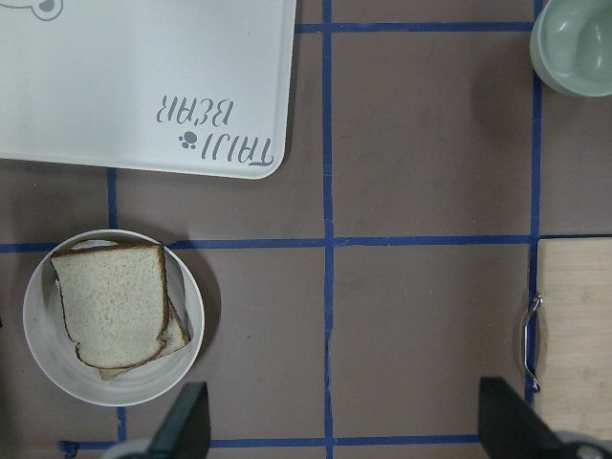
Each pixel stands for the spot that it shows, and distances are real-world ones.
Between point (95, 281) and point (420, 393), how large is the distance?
1.265ft

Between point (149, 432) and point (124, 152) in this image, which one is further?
point (149, 432)

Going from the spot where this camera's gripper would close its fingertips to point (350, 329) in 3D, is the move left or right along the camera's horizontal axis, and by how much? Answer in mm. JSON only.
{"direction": "right", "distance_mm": 38}

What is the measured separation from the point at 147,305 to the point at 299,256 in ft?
0.569

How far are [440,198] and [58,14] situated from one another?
46.9 cm

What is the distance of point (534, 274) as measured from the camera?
1.689 feet

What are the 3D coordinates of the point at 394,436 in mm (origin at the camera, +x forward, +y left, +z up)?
(529, -103, -246)

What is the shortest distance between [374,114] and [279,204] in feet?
0.481

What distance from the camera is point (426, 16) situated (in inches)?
19.34

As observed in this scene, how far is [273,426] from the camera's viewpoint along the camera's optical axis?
1.728 feet

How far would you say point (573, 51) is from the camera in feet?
1.585

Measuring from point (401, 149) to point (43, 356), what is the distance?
0.464 meters

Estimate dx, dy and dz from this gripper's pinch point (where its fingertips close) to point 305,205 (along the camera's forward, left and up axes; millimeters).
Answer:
(346, 15, 85)

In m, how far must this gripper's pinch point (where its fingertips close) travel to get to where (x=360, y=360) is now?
0.377

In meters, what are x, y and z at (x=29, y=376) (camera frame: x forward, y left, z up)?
(0.521, 0.328, -0.173)

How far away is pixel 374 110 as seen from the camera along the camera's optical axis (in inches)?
19.62

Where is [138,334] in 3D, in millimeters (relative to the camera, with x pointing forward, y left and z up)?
(482, 184, -114)

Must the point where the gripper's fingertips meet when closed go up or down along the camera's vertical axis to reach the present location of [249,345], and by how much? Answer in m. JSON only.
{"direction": "down", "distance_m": 0.078}

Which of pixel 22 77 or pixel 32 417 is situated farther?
pixel 32 417

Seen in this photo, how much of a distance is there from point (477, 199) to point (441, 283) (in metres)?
0.105

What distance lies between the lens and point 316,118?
498 millimetres

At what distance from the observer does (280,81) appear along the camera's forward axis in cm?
49.2

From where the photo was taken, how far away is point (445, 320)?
51.9 centimetres

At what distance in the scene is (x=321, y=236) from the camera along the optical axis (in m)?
0.509

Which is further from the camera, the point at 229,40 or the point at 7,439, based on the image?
the point at 7,439
